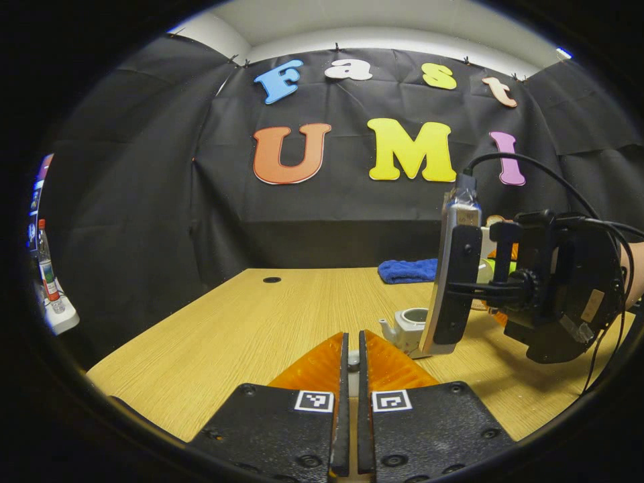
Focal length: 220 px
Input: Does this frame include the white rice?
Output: no
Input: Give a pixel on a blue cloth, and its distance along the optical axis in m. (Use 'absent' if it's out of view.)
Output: (x=407, y=270), 0.530 m
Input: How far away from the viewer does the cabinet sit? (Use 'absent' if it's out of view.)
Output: absent
